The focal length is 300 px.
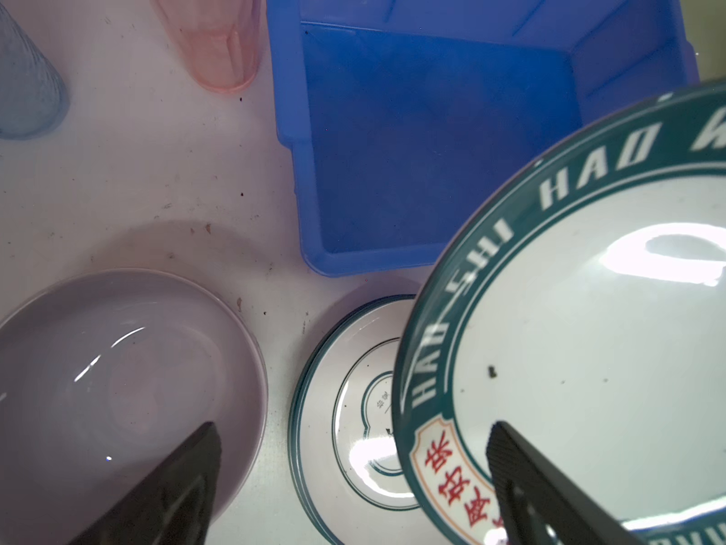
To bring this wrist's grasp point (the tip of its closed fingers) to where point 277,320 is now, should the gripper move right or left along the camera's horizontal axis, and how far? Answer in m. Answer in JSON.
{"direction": "left", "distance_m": 0.069}

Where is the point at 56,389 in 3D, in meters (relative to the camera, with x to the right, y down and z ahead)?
(-0.211, 0.075, 0.204)

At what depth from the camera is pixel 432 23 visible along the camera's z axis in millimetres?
298

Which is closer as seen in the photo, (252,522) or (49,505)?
(49,505)

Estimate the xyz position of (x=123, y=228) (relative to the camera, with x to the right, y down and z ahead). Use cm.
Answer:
(-18.7, -3.2, 23.2)

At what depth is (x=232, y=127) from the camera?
0.260 meters

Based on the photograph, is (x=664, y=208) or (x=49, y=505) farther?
(x=49, y=505)

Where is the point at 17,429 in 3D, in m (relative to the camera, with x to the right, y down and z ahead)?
(-0.205, 0.087, 0.176)

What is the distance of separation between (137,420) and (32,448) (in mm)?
54

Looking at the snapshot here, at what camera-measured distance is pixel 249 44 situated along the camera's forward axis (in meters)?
0.224

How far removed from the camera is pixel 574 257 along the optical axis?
0.119 m

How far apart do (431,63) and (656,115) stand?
0.273 m

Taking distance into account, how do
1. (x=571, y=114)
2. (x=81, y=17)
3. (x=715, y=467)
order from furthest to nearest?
(x=571, y=114) → (x=81, y=17) → (x=715, y=467)

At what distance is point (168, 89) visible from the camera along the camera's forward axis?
9.78 inches

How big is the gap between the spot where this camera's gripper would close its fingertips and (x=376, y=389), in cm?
18.8

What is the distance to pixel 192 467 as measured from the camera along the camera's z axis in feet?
0.258

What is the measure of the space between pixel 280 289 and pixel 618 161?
0.227 metres

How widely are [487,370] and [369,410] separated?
167 millimetres

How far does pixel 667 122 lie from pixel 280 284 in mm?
239

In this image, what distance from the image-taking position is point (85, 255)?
22.3 cm

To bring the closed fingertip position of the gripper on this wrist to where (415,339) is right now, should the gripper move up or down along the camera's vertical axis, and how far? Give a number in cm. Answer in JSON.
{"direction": "up", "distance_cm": 2.8}

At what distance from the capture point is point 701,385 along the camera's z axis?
0.137 m

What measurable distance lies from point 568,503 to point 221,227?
10.18 inches

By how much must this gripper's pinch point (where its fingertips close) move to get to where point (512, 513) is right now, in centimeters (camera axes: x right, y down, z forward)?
(4.4, 1.1, -1.1)

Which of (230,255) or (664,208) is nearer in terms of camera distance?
(664,208)

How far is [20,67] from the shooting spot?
0.605 ft

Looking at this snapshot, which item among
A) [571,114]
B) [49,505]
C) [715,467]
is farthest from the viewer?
[571,114]
